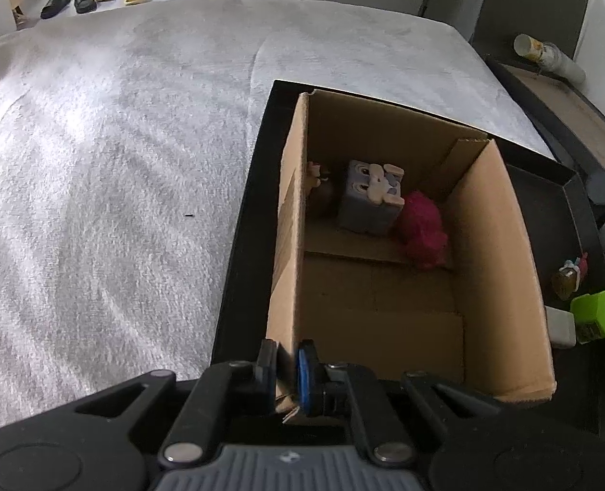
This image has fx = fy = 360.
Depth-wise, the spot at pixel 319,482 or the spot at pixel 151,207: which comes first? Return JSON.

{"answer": "spot at pixel 319,482"}

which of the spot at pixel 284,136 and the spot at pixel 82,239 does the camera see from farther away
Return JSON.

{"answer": "spot at pixel 284,136"}

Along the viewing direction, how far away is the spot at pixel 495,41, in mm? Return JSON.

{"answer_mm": 643}

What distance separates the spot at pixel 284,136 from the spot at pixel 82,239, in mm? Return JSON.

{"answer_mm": 190}

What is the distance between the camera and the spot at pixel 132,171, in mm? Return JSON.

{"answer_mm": 279}

